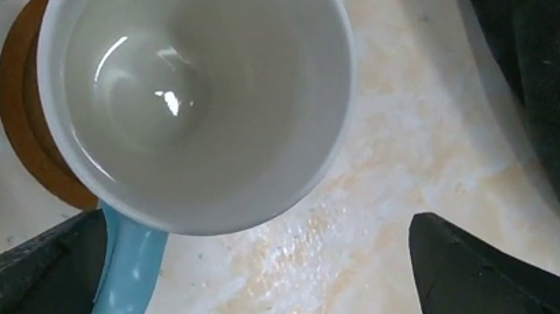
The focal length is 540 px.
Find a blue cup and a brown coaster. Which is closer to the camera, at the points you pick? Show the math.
Blue cup: at (197, 63), depth ≈ 23.7 cm
Brown coaster: at (28, 116), depth ≈ 21.2 cm
Comparison: 21.2 < 23.7
Answer: brown coaster
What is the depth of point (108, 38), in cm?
22.8
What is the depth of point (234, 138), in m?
0.20
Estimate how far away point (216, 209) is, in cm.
14.8
